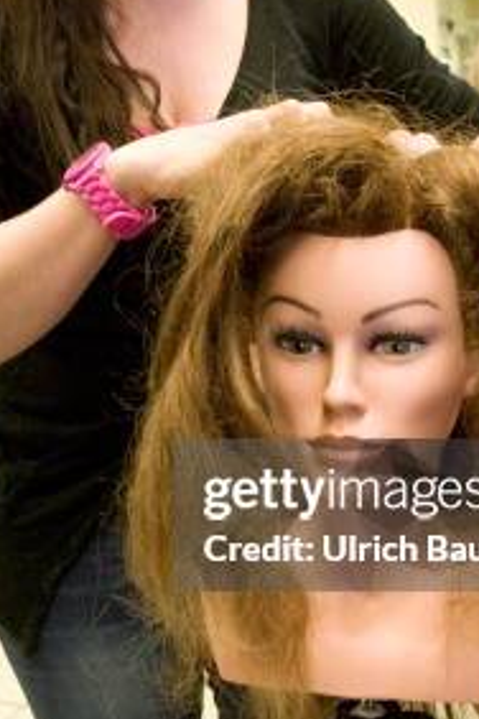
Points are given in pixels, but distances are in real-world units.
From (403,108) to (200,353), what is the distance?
342 mm

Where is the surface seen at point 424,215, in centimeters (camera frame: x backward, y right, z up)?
(-69, 11, 9)

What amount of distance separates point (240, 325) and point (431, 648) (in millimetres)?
212

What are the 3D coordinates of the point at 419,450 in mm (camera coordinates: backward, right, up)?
(-637, 99, -49)

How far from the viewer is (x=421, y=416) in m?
0.68

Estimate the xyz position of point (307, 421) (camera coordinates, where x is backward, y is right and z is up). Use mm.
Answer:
(-680, 40, -36)

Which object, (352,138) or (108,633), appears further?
(108,633)

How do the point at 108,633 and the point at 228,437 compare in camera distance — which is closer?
the point at 228,437

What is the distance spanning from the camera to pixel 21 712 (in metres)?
2.57

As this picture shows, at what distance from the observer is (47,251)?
2.15 feet

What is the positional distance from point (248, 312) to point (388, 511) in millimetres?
151

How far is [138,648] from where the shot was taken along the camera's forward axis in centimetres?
94

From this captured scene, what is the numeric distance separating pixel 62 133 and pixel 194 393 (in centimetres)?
24

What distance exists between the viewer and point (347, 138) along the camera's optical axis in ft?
2.23

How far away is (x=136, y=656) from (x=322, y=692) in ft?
1.01

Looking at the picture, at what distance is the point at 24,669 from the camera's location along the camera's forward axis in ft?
3.21

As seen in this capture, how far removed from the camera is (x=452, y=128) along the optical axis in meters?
0.84

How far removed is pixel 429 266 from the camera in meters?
0.68

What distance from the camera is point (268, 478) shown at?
0.63 metres

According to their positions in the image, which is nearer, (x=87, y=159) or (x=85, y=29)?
(x=87, y=159)

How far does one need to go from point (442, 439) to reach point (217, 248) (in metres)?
0.17
